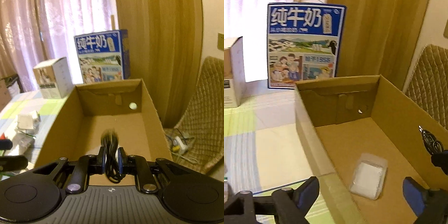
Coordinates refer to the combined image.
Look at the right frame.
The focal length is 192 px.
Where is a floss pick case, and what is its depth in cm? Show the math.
Pixel: (369, 176)
Endpoints: (354, 171), (384, 181)
Apparent size = sqrt((384 - 354)^2 + (181 - 171)^2) = 32 px
Actual size ≈ 6.0 cm
Distance from the camera = focal length * actual size / apparent size = 192 * 6.0 / 32 = 36.0 cm
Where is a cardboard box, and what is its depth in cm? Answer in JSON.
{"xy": [398, 114], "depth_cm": 41.7}
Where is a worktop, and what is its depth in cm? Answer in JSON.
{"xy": [263, 135], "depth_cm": 38.2}
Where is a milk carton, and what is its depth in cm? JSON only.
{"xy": [305, 48], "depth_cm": 46.9}
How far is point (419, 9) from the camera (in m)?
0.644
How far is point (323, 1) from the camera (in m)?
0.504
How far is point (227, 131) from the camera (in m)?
0.363
